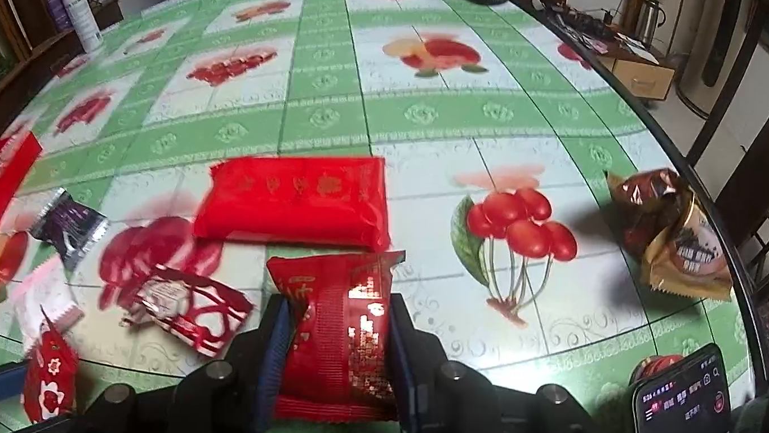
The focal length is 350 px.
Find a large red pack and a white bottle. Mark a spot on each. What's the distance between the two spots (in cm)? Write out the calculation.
Large red pack: pixel (297, 196), depth ≈ 17.3 cm
White bottle: pixel (80, 16), depth ≈ 44.5 cm
Offset across the image ≈ 59.3 cm
Depth offset = 44.5 - 17.3 = 27.2 cm
Straight-line distance = √(offset across the image² + depth offset²) = √(59.3² + 27.2²) = 65.2 cm
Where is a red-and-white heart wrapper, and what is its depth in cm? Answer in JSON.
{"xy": [182, 306], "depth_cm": 13.2}
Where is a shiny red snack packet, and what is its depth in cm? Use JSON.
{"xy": [334, 357], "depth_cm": 9.9}
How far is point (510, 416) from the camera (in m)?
0.065
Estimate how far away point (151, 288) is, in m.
0.138
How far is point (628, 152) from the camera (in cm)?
18.7
